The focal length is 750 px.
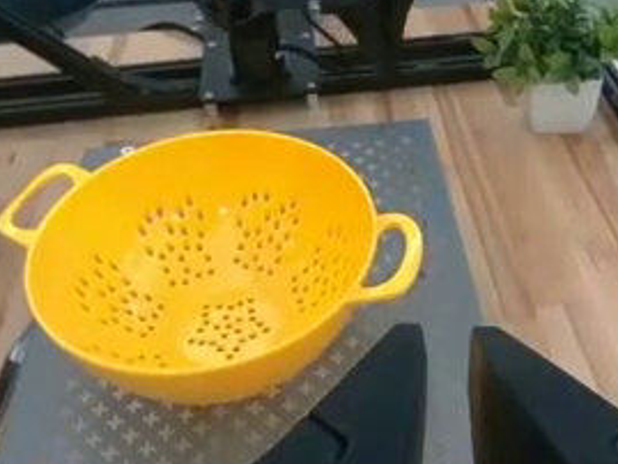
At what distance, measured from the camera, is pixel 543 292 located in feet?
1.908

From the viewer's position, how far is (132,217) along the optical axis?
38.8cm

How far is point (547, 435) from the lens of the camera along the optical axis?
7.0 cm

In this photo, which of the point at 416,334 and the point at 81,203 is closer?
the point at 416,334

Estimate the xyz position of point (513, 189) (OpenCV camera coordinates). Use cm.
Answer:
(19.0, -3.9, 67.6)

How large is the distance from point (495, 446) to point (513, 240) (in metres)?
0.562

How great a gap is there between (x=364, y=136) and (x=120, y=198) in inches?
7.15

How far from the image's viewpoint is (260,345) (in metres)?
0.366

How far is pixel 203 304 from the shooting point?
389 millimetres

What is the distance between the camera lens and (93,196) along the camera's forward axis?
1.217 ft

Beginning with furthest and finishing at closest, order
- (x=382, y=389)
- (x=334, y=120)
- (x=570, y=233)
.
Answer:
(x=334, y=120)
(x=570, y=233)
(x=382, y=389)

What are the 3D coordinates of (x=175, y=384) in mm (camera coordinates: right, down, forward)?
(-49, 58, 290)

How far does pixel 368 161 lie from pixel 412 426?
0.412 meters

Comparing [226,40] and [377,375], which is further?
[226,40]

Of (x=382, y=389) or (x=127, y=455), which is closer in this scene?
(x=382, y=389)

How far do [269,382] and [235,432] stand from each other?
51mm

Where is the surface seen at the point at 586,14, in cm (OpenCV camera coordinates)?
(24.5, -19.1, 63.3)

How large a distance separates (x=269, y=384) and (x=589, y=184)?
46.6 cm

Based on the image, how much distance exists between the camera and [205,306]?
0.390 meters

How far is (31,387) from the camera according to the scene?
376 millimetres

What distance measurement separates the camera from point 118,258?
0.383 metres

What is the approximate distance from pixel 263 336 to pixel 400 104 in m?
0.478

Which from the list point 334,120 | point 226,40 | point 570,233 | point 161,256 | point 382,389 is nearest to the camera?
point 382,389
